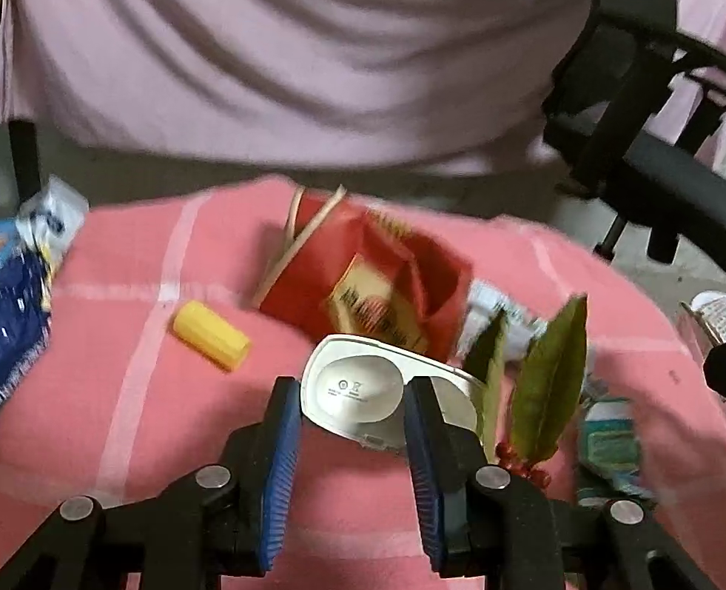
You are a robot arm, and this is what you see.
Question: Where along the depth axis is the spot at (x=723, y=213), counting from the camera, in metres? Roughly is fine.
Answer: about 0.52 m

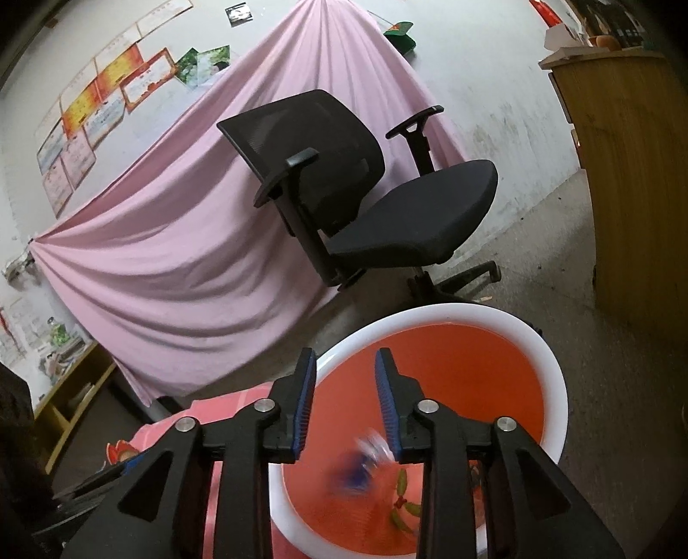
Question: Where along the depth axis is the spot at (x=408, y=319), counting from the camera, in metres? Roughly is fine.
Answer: about 0.31 m

